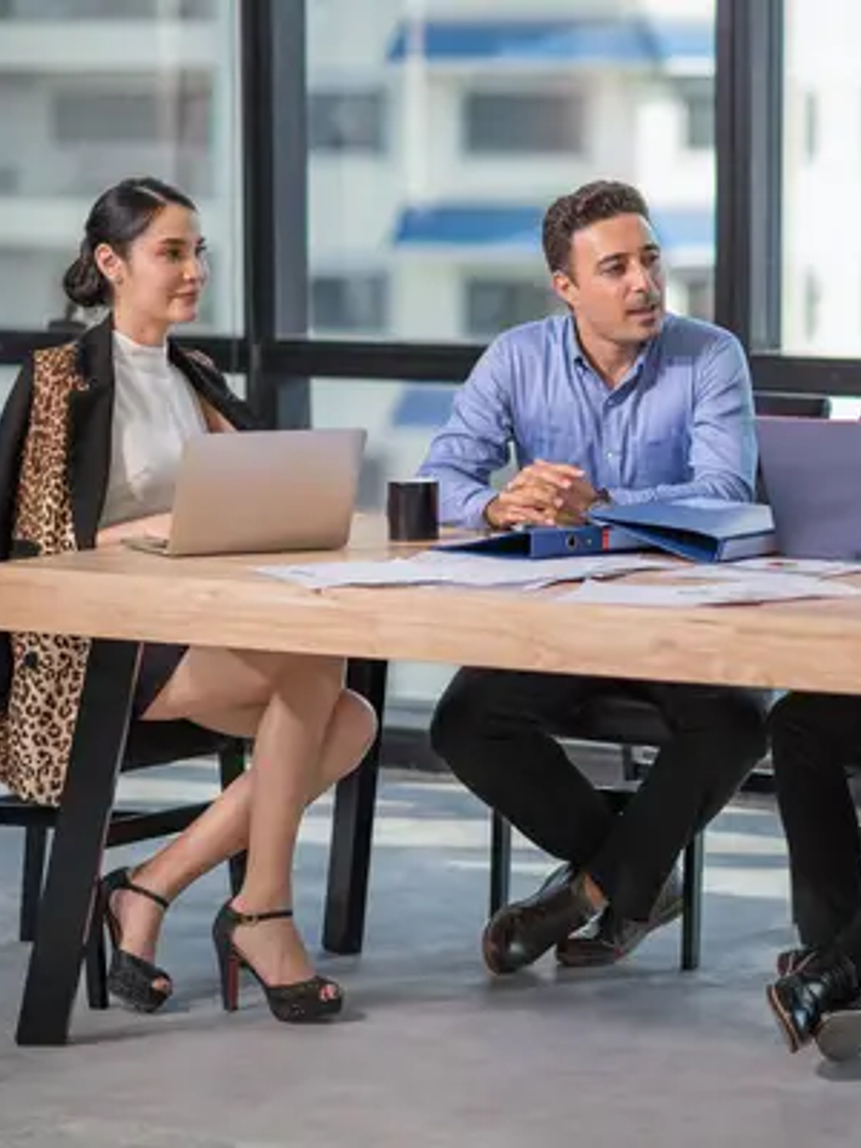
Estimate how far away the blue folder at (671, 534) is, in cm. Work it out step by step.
Edge pixels: (590, 519), (774, 519)
True size ≈ 24.9 cm
Size in pixels = 774 − 590 = 184 px
Focal length ≈ 4180 px
Distance from the camera = focal length × true size / size in pixels = 4180 × 24.9 / 184 = 565.7 cm
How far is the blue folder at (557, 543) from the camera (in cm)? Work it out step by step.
Edge pixels: (435, 548), (640, 539)
True size ≈ 27.8 cm
Size in pixels = √((640 − 435)² + (548 − 539)²) = 205 px
Distance from the camera = focal length × true size / size in pixels = 4180 × 27.8 / 205 = 566.8 cm
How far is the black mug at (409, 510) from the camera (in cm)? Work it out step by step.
Edge pixels: (411, 479), (411, 542)
True size ≈ 8.9 cm
Size in pixels = 542 − 479 = 63 px
Distance from the camera = focal length × true size / size in pixels = 4180 × 8.9 / 63 = 590.5 cm
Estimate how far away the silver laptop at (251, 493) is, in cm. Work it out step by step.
Edge pixels: (175, 495), (358, 490)
True size ≈ 24.7 cm
Size in pixels = √((358 − 175)² + (495 − 490)²) = 183 px
Distance from the camera = focal length × true size / size in pixels = 4180 × 24.7 / 183 = 564.2 cm
